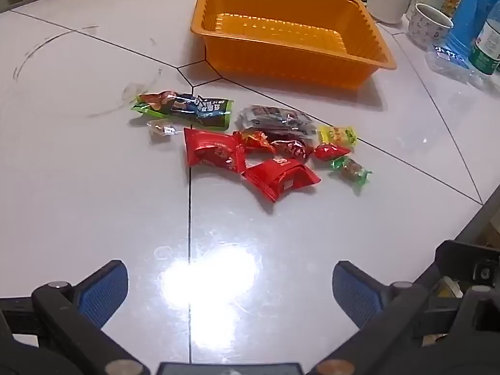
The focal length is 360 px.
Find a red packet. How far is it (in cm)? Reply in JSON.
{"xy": [205, 147], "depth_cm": 35.3}
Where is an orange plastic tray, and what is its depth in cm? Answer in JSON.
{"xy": [257, 26], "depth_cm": 56.3}
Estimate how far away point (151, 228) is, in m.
0.333
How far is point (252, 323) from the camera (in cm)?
29.1
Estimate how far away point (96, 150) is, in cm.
37.7
